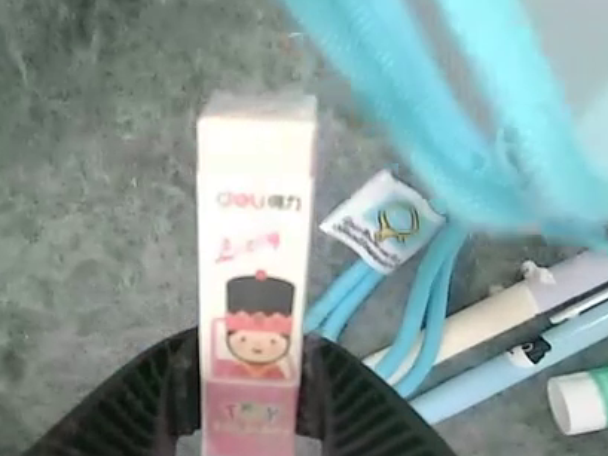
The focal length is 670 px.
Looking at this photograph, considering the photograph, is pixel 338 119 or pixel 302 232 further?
pixel 338 119

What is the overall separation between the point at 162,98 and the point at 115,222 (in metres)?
0.043

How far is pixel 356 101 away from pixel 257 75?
3.1 cm

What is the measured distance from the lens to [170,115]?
0.209 metres

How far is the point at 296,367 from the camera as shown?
0.391 ft

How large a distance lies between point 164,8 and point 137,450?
144mm

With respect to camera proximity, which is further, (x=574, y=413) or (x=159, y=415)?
(x=574, y=413)

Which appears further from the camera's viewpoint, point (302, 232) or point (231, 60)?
point (231, 60)

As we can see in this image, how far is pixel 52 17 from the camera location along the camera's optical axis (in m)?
0.201

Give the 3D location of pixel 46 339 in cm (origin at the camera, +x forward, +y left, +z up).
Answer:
(22.4, 8.7, -3.8)

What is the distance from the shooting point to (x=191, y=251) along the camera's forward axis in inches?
8.61

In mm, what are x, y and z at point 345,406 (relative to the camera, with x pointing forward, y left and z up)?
(111, -7, -30)

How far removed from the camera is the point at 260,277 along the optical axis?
11.2 cm

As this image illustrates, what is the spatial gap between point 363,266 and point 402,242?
1.5 centimetres

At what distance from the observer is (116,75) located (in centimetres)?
20.5

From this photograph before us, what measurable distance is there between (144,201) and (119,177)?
11mm

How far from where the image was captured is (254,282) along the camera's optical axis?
0.369 ft

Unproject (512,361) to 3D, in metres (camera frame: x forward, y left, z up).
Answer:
(0.231, -0.072, -0.046)

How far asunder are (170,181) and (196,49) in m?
0.042

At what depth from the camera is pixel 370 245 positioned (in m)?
0.221

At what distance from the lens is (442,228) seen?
0.221 m
